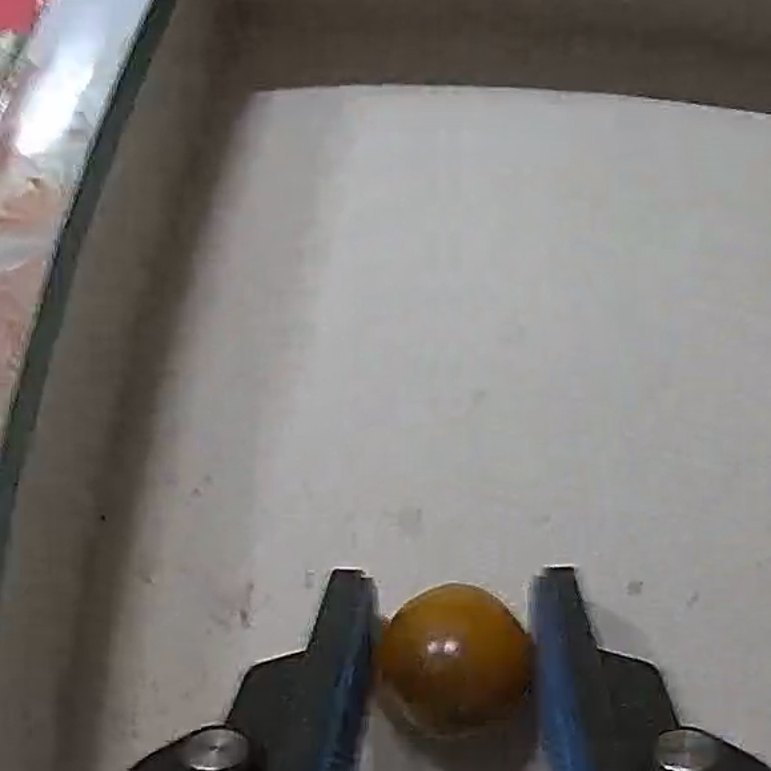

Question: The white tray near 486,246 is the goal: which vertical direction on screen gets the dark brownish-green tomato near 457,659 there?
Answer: up

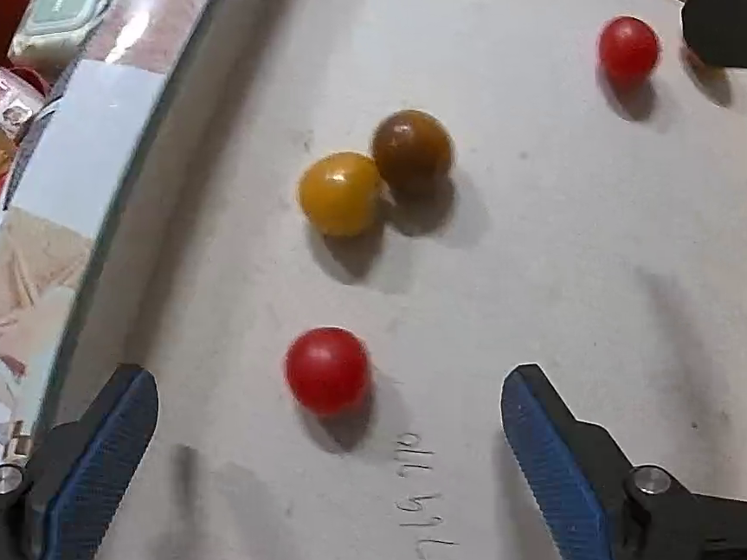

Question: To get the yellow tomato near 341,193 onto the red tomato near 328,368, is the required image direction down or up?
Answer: down

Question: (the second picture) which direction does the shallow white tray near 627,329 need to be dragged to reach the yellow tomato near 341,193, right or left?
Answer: left

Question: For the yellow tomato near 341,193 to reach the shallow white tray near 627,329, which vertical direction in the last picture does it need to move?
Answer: down

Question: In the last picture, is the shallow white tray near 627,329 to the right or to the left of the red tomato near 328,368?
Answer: right

